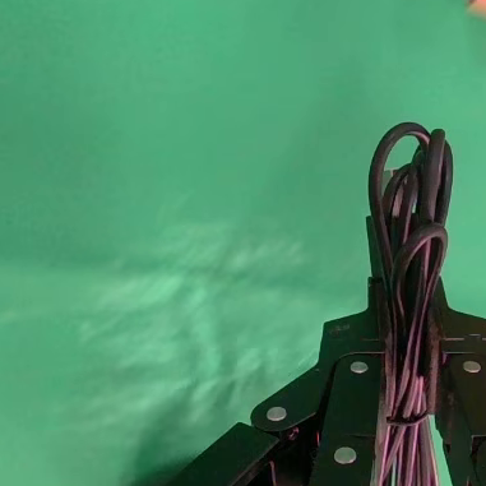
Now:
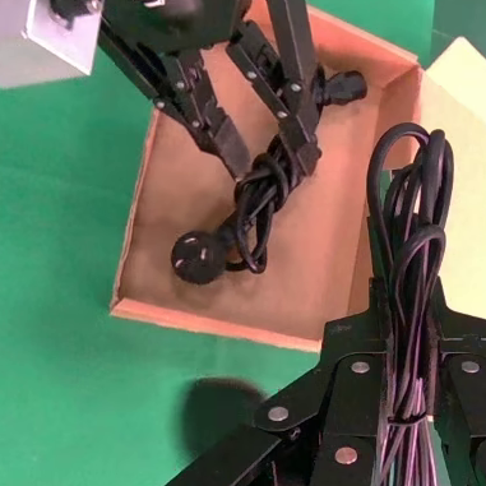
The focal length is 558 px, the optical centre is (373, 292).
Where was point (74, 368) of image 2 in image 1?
[423, 53]
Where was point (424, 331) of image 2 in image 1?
on the gripper
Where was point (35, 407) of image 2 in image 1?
[385, 93]
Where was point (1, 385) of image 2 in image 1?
[354, 63]
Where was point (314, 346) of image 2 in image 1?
out of view
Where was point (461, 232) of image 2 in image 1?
out of view
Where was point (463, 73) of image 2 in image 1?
out of view
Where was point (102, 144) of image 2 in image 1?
out of view
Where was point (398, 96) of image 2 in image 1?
out of view
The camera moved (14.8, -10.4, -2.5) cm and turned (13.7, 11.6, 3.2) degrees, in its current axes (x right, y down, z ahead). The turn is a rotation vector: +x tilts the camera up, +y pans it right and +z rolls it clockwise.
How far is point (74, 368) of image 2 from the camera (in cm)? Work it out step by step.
Same point in image 1: (423, 53)
Lens distortion: small
Corrected for the turn = (423, 53) rotated by (-13.7, -11.6, -3.2) degrees = (301, 199)
Parallax in x = 301 - 74 = 227 px
Pixels from centre = 301 - 373 = -72 px
Depth = (focal length · move right - pixels from centre · move ahead) / parallax = (558 · 14.8 - (-72) · (-2.5)) / 227 = (8258.4 - 180) / 227 = 8078.4 / 227 = 35.6 cm
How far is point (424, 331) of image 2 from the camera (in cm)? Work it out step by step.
Same point in image 1: it moves with the camera, so can't triangulate
Depth by eye ≈ 14.0 cm
